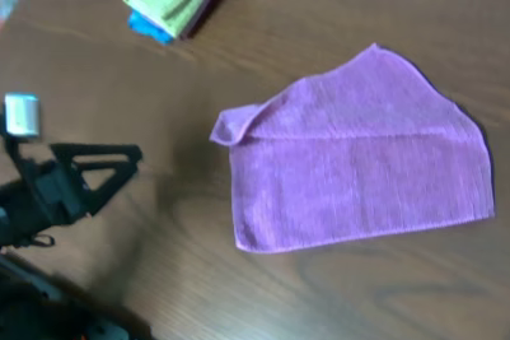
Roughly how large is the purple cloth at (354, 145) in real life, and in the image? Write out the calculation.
Physical span ≈ 29.8 cm
Endpoints: (231, 169), (474, 123)
Span in the image = √((474 − 231)² + (169 − 123)²) = 247 px
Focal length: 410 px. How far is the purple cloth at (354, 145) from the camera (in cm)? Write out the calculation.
Distance = focal length × physical span ÷ span in the image = 410 × 29.8 ÷ 247 = 49.5 cm
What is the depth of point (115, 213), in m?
0.59
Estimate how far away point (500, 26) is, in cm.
49.0
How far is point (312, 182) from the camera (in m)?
0.50
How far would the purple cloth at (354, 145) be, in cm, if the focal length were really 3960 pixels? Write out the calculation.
Distance = focal length × physical span ÷ span in the image = 3960 × 29.8 ÷ 247 = 477.8 cm
